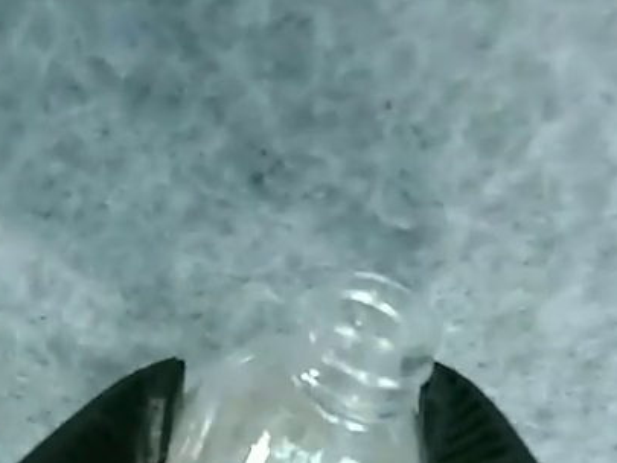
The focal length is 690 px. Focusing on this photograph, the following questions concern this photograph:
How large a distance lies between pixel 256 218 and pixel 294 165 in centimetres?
1.2

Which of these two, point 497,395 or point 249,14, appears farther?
point 497,395

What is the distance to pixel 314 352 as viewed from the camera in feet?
0.415

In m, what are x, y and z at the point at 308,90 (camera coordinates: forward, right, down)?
(0.115, 0.000, -0.023)

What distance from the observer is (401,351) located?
0.416ft

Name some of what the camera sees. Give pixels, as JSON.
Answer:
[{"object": "clear bottle", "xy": [332, 413]}]

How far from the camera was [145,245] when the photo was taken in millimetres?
125

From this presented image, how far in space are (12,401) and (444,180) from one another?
0.097 meters

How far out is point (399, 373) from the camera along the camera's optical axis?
0.128 meters

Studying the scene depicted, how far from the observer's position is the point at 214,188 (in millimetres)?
121

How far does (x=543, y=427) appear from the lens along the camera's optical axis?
5.58 inches

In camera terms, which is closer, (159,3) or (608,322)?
(159,3)

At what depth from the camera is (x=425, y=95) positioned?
0.378 feet

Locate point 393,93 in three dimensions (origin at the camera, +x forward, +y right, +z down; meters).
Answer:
(0.115, 0.014, -0.023)

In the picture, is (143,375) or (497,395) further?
(497,395)

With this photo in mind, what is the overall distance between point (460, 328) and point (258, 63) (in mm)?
62

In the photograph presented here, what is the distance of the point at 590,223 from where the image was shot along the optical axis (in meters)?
0.125
